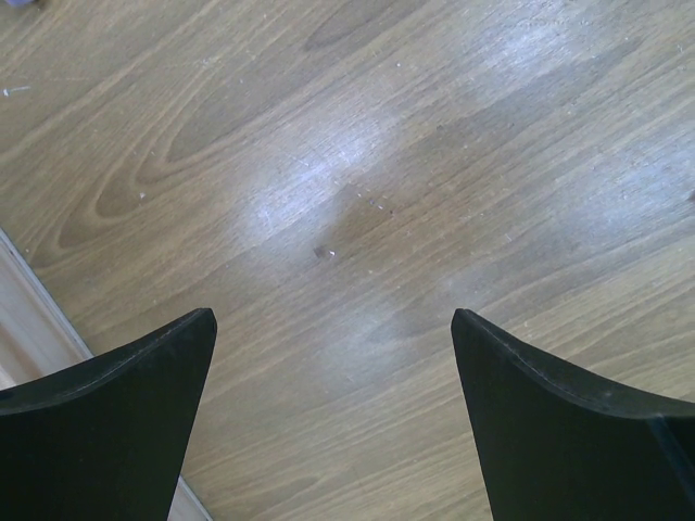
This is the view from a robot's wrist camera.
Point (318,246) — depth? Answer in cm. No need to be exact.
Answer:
It's about 23 centimetres away.
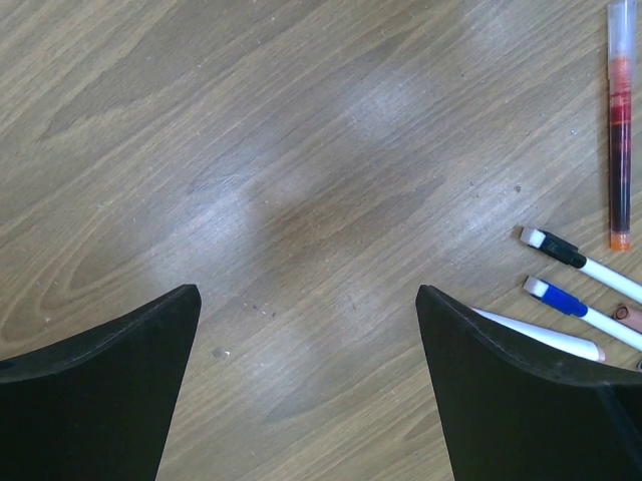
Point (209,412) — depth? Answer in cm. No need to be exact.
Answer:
It's about 26 centimetres away.
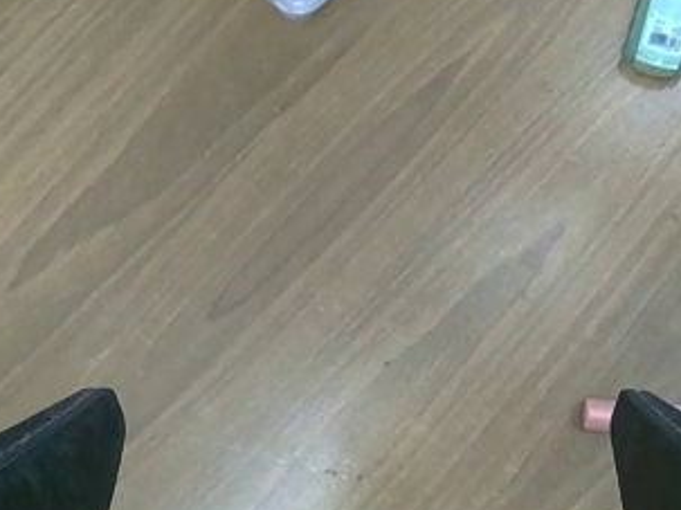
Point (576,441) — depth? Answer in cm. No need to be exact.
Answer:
It's about 35 centimetres away.
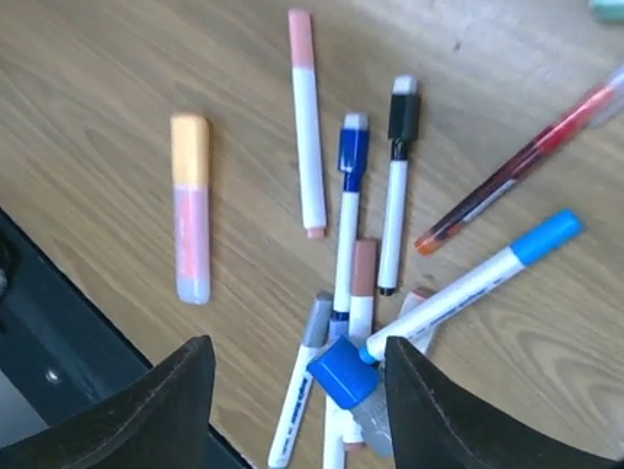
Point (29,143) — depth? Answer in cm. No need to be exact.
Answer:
It's about 45 centimetres away.
